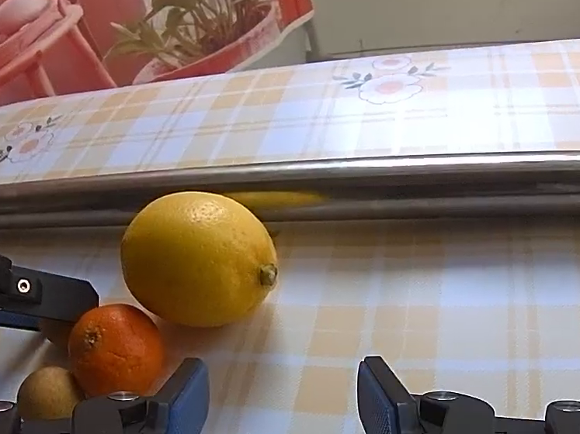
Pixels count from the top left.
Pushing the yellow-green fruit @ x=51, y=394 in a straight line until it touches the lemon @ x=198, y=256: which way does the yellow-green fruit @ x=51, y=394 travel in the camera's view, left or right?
Right.

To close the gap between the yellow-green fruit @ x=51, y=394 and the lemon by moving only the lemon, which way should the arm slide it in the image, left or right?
Left.

